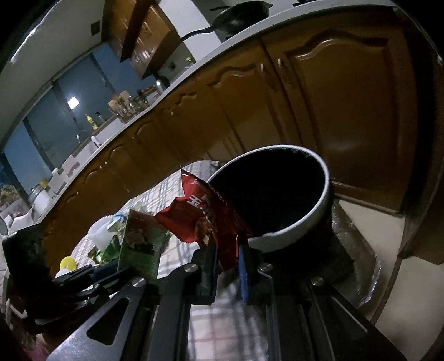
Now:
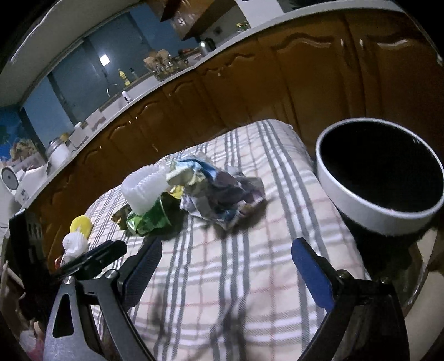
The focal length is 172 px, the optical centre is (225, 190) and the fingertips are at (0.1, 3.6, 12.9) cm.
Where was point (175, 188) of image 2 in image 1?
[119, 233]
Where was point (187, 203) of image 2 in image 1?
[121, 242]
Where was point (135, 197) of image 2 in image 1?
[97, 240]
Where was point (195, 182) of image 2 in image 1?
[121, 229]
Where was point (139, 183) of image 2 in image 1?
[97, 231]
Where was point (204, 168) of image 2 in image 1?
[125, 220]
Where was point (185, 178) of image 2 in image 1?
[117, 227]
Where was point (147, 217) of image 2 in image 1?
[106, 253]
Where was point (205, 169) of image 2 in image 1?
[125, 222]
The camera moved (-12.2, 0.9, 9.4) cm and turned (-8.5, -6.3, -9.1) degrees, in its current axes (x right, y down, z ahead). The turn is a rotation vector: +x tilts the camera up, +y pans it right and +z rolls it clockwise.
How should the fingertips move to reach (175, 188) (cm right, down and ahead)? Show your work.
Match in image 1: (119, 233)
Lens distortion: too large to triangulate
Depth by eye ~ 23.1 cm
Right of the camera ~ -6.9 cm
Down from the camera ~ -0.3 cm
From the fingertips = (right, down, depth) - fingertips = (-6.9, -0.3, 23.1) - (0.1, 3.6, 12.9) = (-7.0, -3.9, 10.2) cm
If I closed now, would that point be between the fingertips? no
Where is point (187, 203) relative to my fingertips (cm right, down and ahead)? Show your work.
Match in image 1: (121, 242)
Lens distortion: too large to triangulate
Depth by eye ~ 19.0 cm
Right of the camera ~ -4.4 cm
Down from the camera ~ 1.5 cm
From the fingertips = (right, down, depth) - fingertips = (-4.4, 1.5, 19.0) - (0.1, 3.6, 12.9) = (-4.5, -2.1, 6.1) cm
If I closed now, would that point be between the fingertips? no
